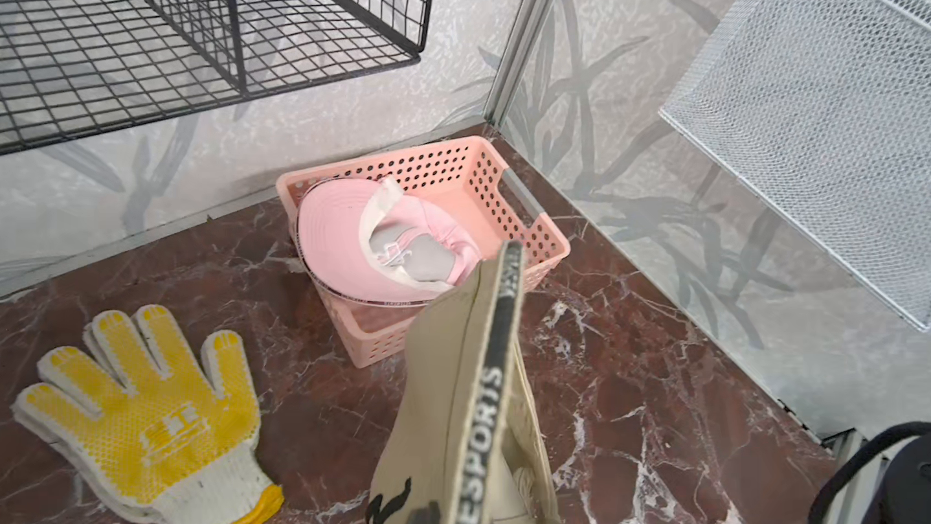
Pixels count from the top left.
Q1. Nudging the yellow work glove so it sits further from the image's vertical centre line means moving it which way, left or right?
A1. Left

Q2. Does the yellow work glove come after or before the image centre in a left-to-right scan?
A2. Before

